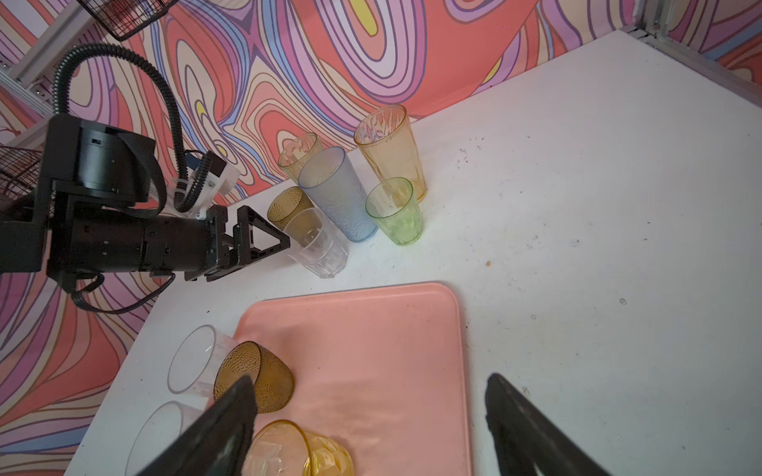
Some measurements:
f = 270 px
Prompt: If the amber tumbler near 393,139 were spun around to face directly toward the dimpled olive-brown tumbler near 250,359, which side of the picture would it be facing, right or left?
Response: left

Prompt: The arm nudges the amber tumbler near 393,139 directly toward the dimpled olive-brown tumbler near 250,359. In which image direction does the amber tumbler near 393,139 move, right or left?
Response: left

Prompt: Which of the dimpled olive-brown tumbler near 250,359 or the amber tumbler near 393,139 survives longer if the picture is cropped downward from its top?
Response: the dimpled olive-brown tumbler

